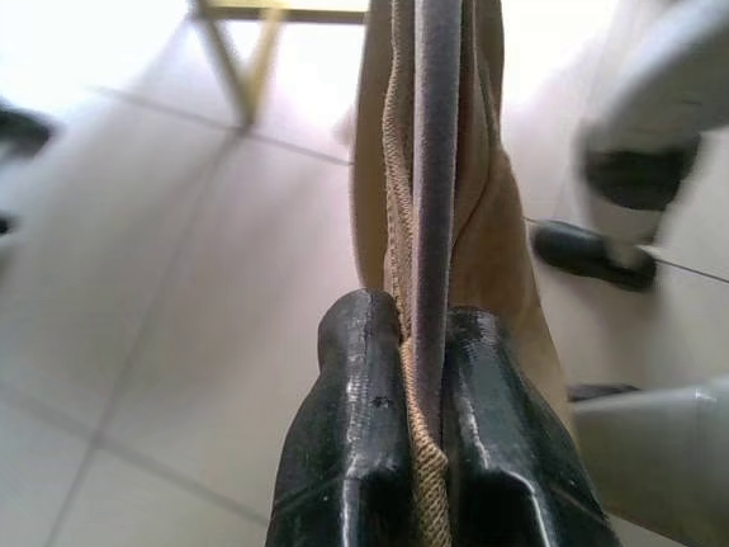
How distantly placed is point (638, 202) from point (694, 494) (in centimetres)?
27.3

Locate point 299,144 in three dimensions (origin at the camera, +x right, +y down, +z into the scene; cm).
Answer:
(-10.9, -21.6, 83.8)

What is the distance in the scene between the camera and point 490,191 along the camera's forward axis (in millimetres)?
112

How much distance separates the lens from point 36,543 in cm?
78.1

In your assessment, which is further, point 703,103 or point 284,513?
point 703,103

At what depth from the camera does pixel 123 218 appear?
34.11 inches

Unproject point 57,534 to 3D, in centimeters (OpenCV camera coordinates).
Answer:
(-47.6, 40.5, 77.6)

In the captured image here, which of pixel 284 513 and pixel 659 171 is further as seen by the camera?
pixel 659 171

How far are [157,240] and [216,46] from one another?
332 mm

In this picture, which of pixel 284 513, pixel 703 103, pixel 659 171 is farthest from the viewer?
pixel 659 171

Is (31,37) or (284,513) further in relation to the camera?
(31,37)

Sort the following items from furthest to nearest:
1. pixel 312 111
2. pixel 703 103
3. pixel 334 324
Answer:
1. pixel 312 111
2. pixel 703 103
3. pixel 334 324

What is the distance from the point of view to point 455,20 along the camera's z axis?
0.069 m

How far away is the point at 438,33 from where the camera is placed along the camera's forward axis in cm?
6.9

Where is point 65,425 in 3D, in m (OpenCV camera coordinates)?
(-0.492, 0.250, 0.821)

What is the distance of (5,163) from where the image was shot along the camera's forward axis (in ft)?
3.045

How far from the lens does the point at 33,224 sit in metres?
0.894

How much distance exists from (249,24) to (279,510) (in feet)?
3.352

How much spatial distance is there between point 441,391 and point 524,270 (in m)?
0.072

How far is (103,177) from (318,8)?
0.489 metres

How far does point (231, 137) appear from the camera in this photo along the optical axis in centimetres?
85.9

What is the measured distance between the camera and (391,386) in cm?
6.4

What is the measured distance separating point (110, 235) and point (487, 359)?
923 millimetres
